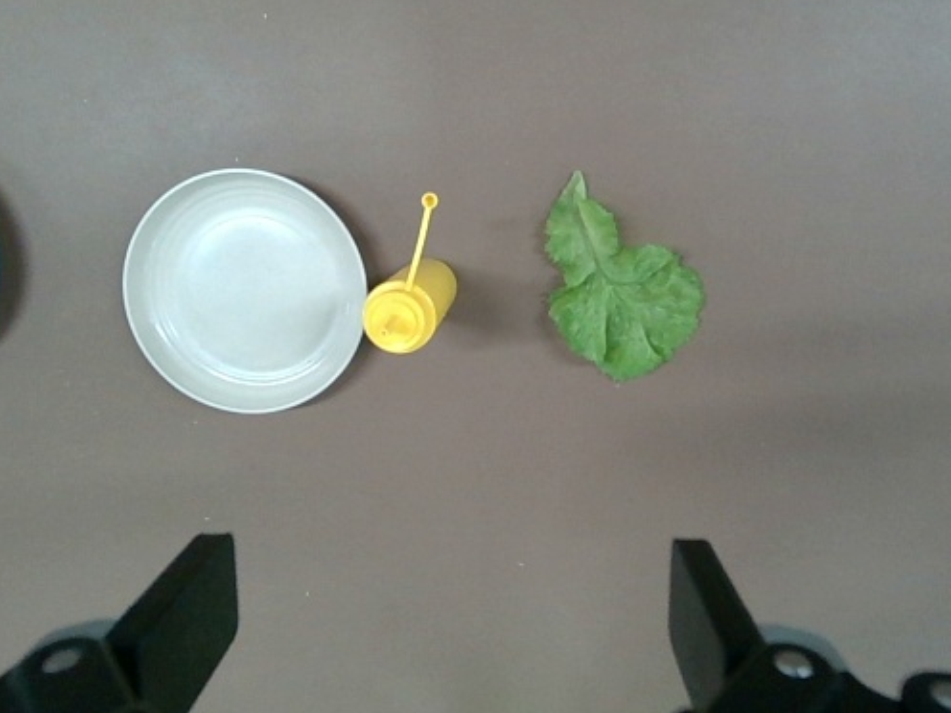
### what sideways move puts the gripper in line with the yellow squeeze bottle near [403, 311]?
0.052 m to the left, approximately.

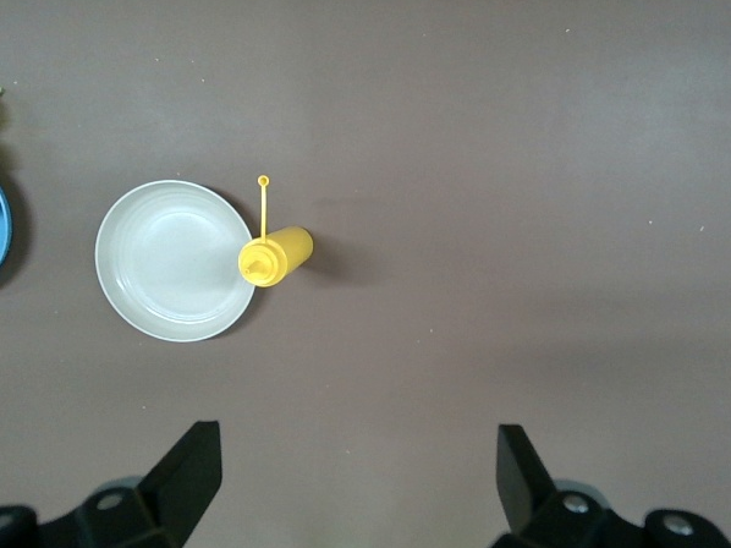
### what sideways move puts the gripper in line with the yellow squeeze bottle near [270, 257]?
0.101 m to the left, approximately.

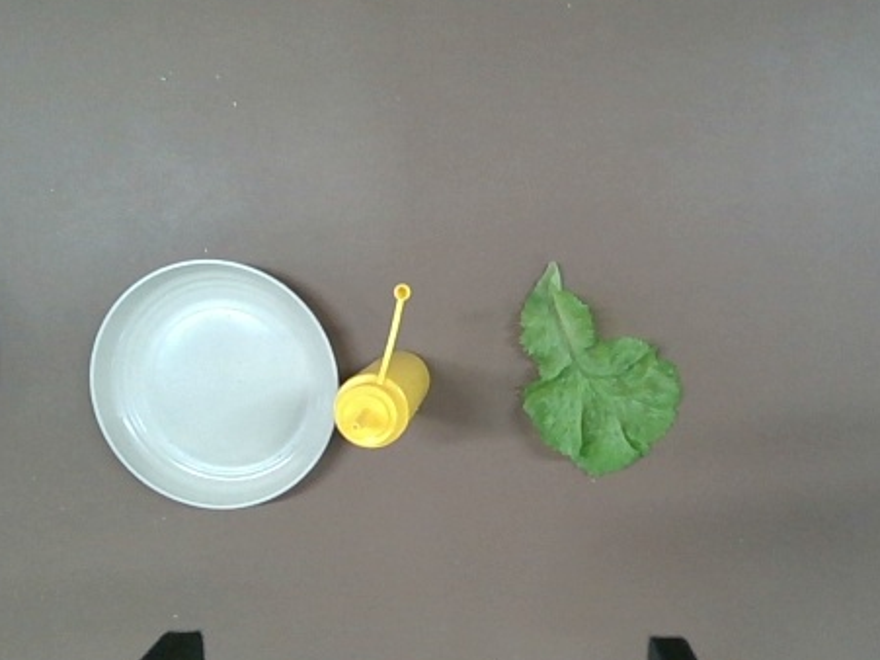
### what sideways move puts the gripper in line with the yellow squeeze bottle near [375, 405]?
0.052 m to the left, approximately.

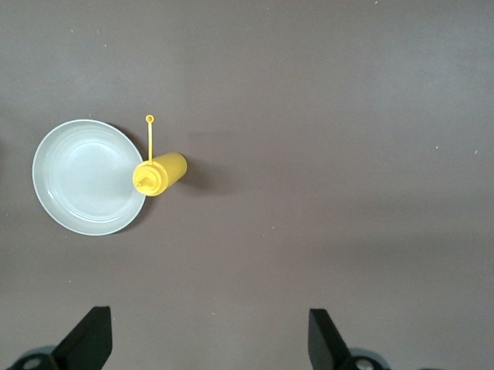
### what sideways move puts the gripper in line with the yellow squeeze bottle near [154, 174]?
0.089 m to the left, approximately.

